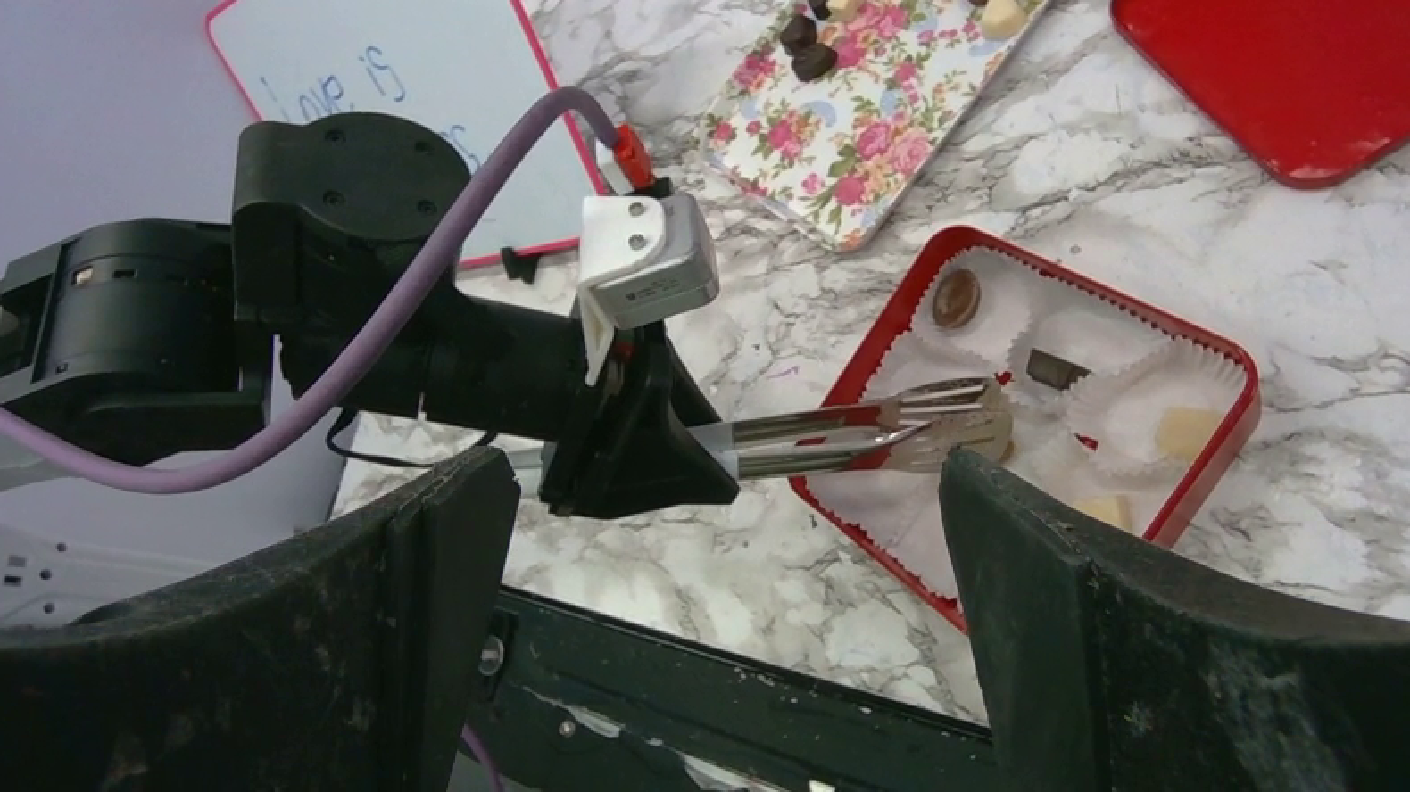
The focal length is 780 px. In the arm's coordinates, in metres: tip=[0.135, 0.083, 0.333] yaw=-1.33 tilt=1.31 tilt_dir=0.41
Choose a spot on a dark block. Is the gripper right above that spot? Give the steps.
Dark block: at (1053, 370)
Where the gripper would land: (1088, 601)
Offset right in the image ≈ 0.007 m (as if seen from straight overhead; perspective puts the point's pixel left of the landing spot)
Offset up in the image ≈ 0.119 m
Image right, in the arm's axes = (cos(yaw), sin(yaw)) = (cos(-1.33), sin(-1.33)) = (0.238, -0.971)
Image up, in the arm's axes = (-sin(yaw), cos(yaw)) = (0.971, 0.238)
Move = offset right * image right + offset up * image up = 0.007 * (0.238, -0.971) + 0.119 * (0.971, 0.238) = (0.117, 0.022) m
Target = tip + move = (0.135, 0.083) + (0.117, 0.022) = (0.252, 0.105) m
Length of the move = sqrt(0.117^2 + 0.022^2) = 0.119 m
Lined up (within 0.02 m)? 0.119 >= 0.02, so no
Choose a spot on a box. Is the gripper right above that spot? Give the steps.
Box: at (864, 366)
Where the gripper would land: (1088, 601)
Offset right in the image ≈ -0.096 m
Offset up in the image ≈ 0.139 m
Image right, in the arm's axes = (cos(yaw), sin(yaw)) = (cos(-1.33), sin(-1.33)) = (0.238, -0.971)
Image up, in the arm's axes = (-sin(yaw), cos(yaw)) = (0.971, 0.238)
Move = offset right * image right + offset up * image up = -0.096 * (0.238, -0.971) + 0.139 * (0.971, 0.238) = (0.112, 0.126) m
Target = tip + move = (0.135, 0.083) + (0.112, 0.126) = (0.247, 0.209) m
Length of the move = sqrt(0.112^2 + 0.126^2) = 0.169 m
Lined up (within 0.02 m)? 0.169 >= 0.02, so no
